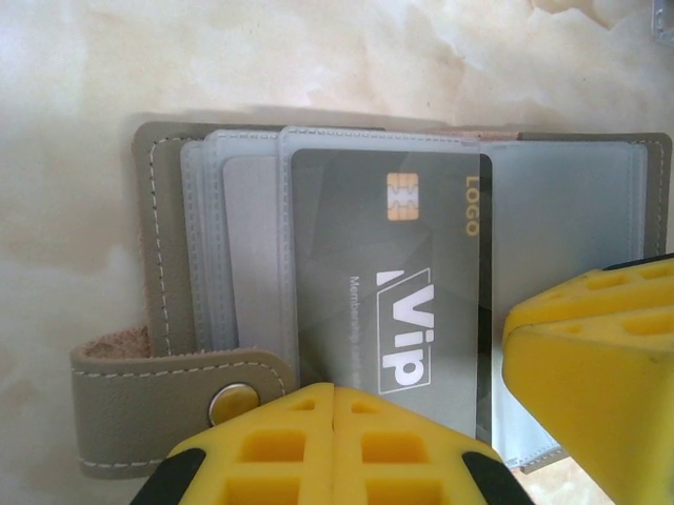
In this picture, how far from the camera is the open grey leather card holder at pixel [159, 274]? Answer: about 0.087 metres
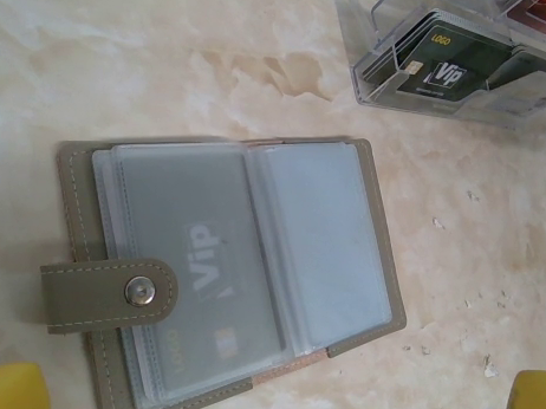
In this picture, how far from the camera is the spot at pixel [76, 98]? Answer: about 0.176 metres
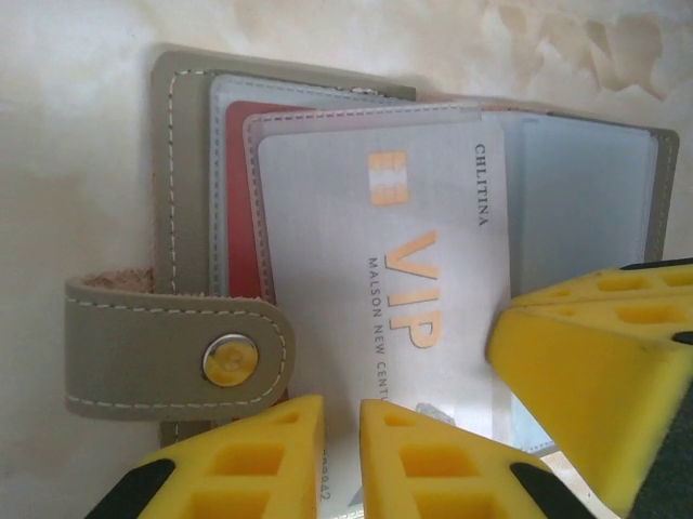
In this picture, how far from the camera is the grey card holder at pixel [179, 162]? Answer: about 0.087 metres
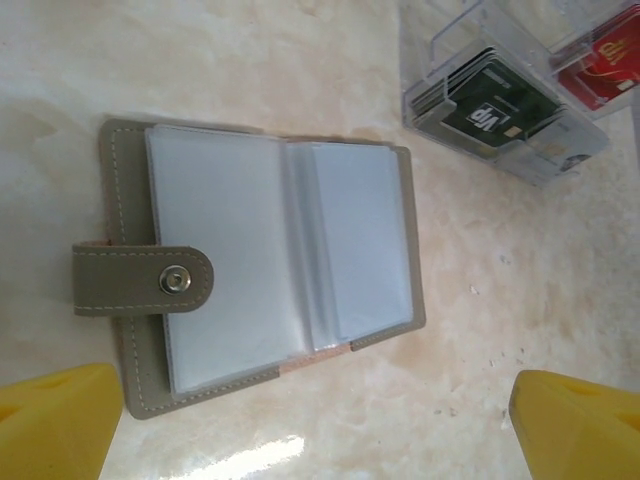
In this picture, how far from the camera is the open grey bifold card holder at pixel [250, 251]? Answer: about 0.159 metres
